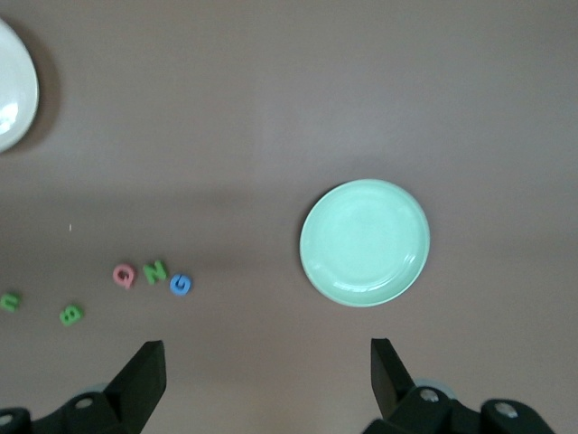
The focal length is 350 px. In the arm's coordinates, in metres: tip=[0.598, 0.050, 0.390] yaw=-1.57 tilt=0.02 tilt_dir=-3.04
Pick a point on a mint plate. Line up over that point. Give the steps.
Mint plate: at (365, 242)
Where the gripper would land: (281, 222)
Error right in the image ≈ 0.133 m
Error up in the image ≈ -0.033 m
Image right, in the arm's axes = (cos(yaw), sin(yaw)) = (cos(-1.57), sin(-1.57)) = (0.001, -1.000)
Image up, in the arm's axes = (-sin(yaw), cos(yaw)) = (1.000, 0.001)
Move = error right × image right + error up × image up = 0.133 × (0.001, -1.000) + (-0.033) × (1.000, 0.001) = (-0.033, -0.133) m
Target = tip + move = (0.598, 0.050) + (-0.033, -0.133) = (0.565, -0.083) m
Length of the move = √((-0.033)² + (-0.133)²) = 0.137 m
Lined up before the move (within 0.02 m)? 0.137 ≥ 0.02, so no
